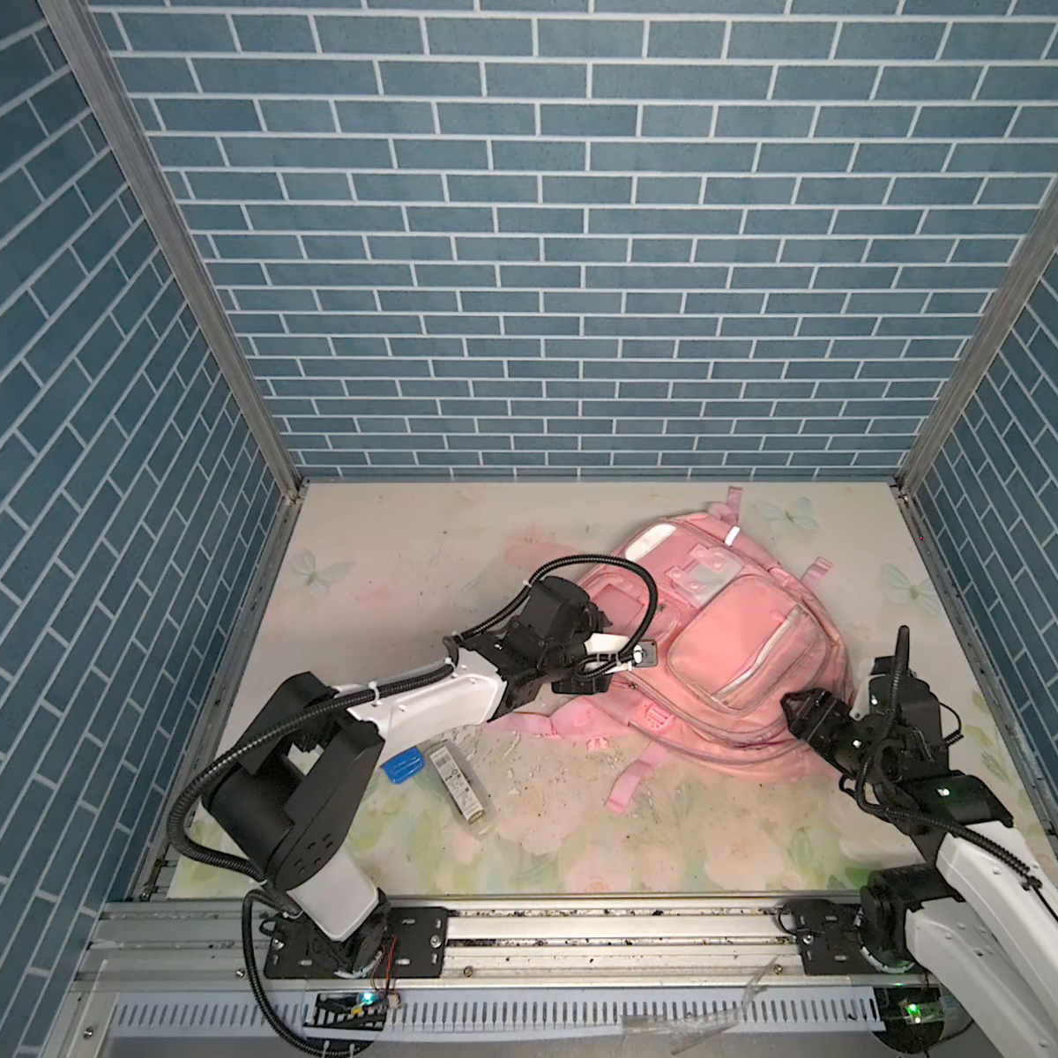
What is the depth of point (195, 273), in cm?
92.5
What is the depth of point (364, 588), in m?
1.080
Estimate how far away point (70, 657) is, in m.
0.718
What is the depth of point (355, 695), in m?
0.509
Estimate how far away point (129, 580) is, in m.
0.823
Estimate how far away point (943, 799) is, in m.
0.596
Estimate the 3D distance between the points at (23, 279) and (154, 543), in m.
0.340
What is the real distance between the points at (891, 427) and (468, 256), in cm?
79.9
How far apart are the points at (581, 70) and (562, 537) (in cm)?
67.4
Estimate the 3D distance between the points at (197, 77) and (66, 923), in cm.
98.0
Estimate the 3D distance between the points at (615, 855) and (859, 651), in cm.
49.4
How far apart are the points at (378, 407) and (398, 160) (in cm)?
41.9
